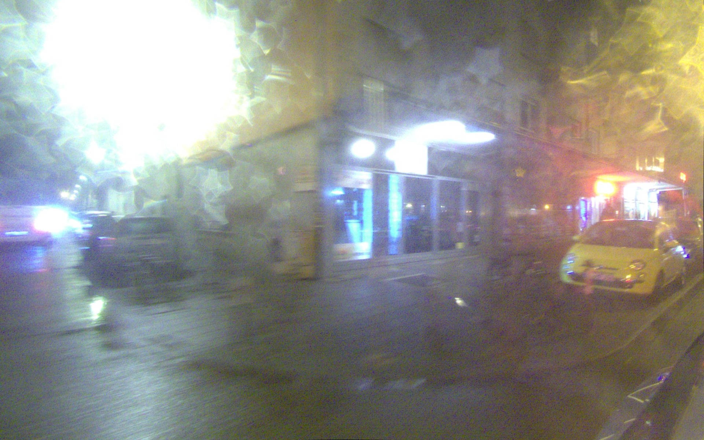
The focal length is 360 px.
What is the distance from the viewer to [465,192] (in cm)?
1191

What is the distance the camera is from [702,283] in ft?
27.9

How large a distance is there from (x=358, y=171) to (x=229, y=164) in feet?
17.4

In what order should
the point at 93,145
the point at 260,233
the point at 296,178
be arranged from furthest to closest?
the point at 93,145
the point at 260,233
the point at 296,178

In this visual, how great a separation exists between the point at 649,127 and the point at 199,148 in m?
28.7

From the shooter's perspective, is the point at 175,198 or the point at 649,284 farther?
the point at 175,198

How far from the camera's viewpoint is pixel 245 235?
11269mm

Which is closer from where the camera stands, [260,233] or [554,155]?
[260,233]

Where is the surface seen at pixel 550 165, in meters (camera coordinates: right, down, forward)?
(8.95, -2.15, 16.05)

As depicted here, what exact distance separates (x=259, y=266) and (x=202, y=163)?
6178 mm

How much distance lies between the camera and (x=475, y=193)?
12825mm

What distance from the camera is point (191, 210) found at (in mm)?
15394

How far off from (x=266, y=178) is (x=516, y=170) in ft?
31.9

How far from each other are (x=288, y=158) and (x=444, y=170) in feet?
15.6

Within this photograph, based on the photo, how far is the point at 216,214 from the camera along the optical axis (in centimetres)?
1299

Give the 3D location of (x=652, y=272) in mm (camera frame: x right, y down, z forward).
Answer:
(5455, 974, 6516)

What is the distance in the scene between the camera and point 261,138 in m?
10.4

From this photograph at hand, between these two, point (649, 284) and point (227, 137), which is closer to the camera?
point (649, 284)

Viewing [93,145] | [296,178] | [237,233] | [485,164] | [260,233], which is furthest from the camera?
[93,145]

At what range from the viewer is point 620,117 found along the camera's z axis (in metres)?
19.5

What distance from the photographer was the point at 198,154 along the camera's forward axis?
1431 cm

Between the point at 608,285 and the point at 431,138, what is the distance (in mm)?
5482

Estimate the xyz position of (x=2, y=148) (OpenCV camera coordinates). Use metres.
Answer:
(-28.50, -5.35, 30.06)
